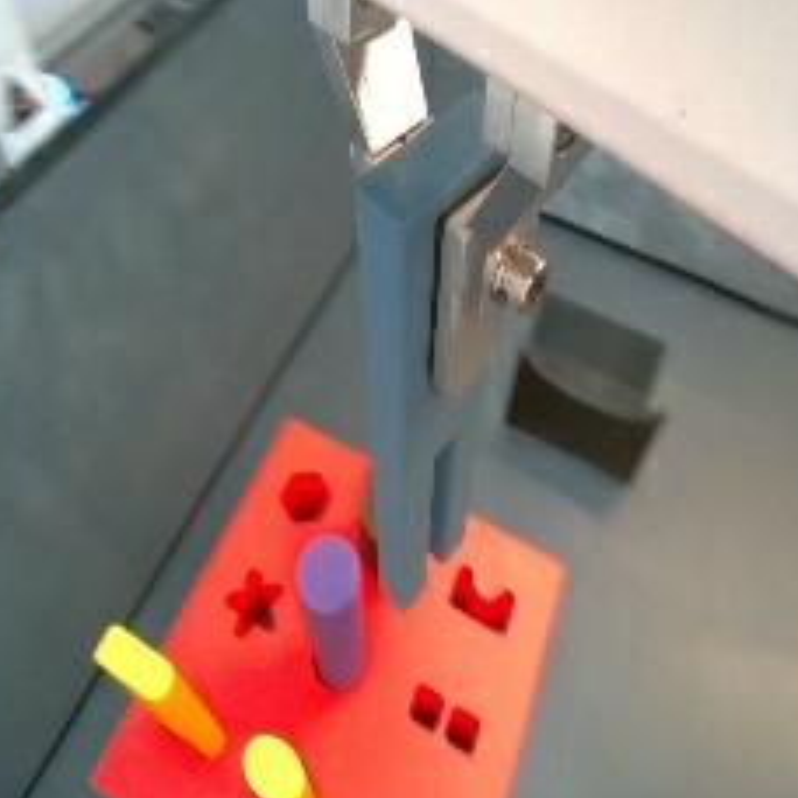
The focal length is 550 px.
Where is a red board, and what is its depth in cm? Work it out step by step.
Location: (421, 754)
Edges: (184, 613), (508, 787)
Size in pixels = sqrt((508 - 184)^2 + (787 - 613)^2) = 368 px
Actual size: about 22.8 cm
Distance = focal length * actual size / size in pixels = 550 * 22.8 / 368 = 34.1 cm
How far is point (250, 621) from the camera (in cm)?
40.3
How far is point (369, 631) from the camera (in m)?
0.371
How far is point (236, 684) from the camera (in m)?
0.355
